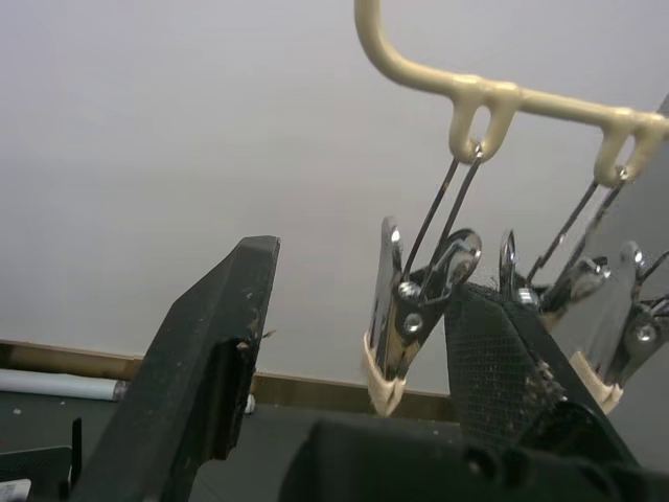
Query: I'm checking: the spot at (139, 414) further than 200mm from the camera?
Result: no
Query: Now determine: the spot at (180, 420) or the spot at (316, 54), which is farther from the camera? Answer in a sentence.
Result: It's the spot at (316, 54).
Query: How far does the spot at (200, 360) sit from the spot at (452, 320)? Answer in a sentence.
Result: It comes to 62mm.
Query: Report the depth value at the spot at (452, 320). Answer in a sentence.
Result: That's 102mm.
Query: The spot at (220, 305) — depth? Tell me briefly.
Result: Maybe 71mm.
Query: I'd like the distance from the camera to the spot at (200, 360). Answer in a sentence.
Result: That's 68mm.
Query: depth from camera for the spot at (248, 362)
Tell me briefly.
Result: Depth: 68mm.
